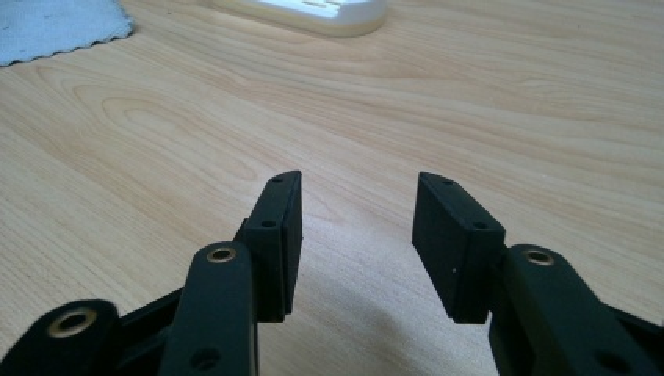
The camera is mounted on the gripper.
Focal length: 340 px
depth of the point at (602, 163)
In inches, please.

6.7 inches

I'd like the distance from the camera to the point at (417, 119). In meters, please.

0.195 meters

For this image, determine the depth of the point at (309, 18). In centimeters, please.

25.7 centimeters

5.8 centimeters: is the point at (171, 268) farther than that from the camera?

Yep

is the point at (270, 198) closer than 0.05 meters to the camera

Nope

